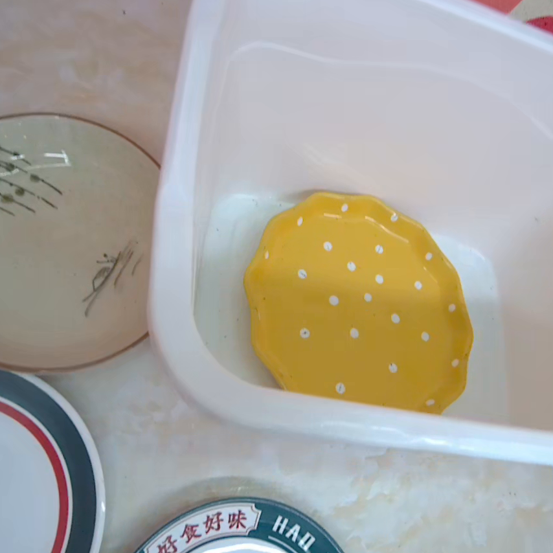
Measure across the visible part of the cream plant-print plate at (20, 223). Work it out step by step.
True size ≈ 17.2 cm
Opposite edges: (11, 368), (30, 114)
Apparent size = √((30 - 11)² + (368 - 114)²) = 255 px
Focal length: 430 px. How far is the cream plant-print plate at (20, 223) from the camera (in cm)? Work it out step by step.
Depth = focal length × true size / apparent size = 430 × 17.2 / 255 = 29.0 cm
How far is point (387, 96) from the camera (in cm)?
30.7
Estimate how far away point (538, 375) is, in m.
0.365
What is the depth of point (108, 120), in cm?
35.6
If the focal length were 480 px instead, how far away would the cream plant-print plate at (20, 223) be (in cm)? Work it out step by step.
Depth = focal length × true size / apparent size = 480 × 17.2 / 255 = 32.4 cm
